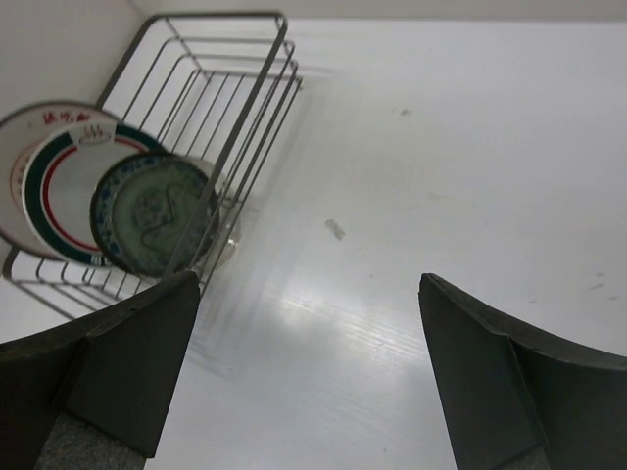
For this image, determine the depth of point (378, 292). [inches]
15.8 inches
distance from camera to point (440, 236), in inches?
15.7 inches
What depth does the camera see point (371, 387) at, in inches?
14.5 inches
